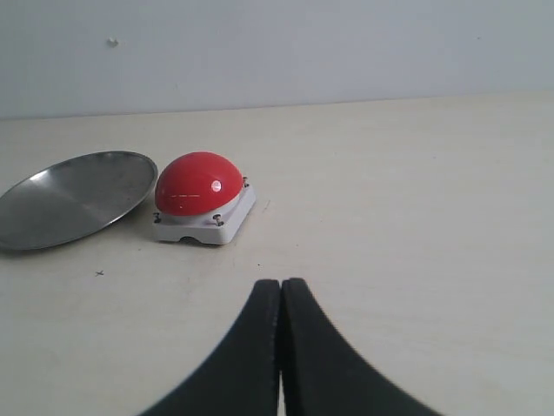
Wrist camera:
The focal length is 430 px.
From the viewpoint of this shot, is the point at (249,72) under 38 cm away? Return a boolean.

False

Guess how far the point at (450,82) is from the lens. Report lengths in cm.

About 63.0 cm

What's the depth of the point at (222,307) in this frame in cm?

About 36.0 cm

What depth does the camera see the point at (73,238) at in cm?

About 46.0 cm

Depth check: which is nearer the camera, the point at (262,251) or the point at (85,30)?

The point at (262,251)

What depth would a depth sensor at the camera report for the point at (43,283) in cm?

About 42.2 cm

Please determine how far apart the point at (222,307) and the point at (450,82) are. Report lengths in cm.

About 48.6 cm

